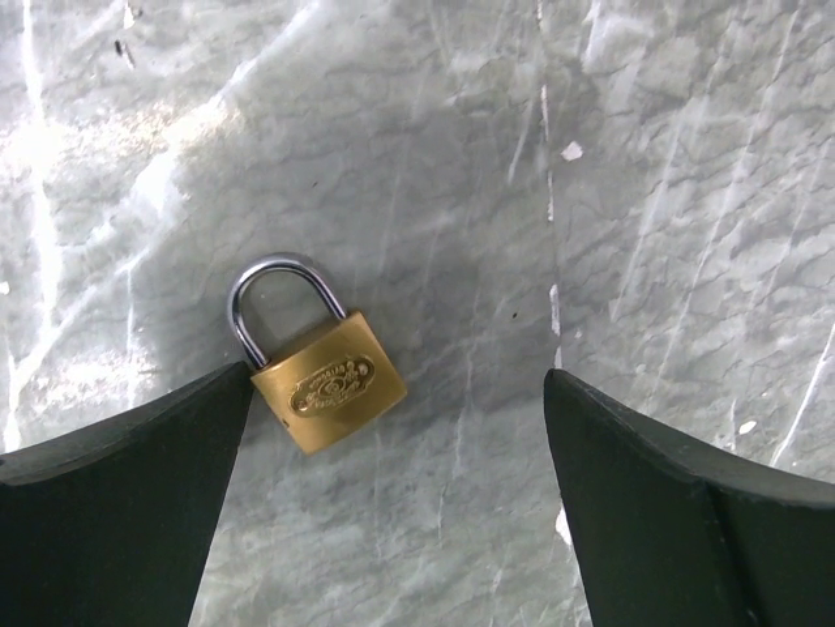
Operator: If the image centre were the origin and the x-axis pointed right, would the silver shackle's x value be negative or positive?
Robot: negative
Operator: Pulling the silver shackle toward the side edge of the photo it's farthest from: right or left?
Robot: right
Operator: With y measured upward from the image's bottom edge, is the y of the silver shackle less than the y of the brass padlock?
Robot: no
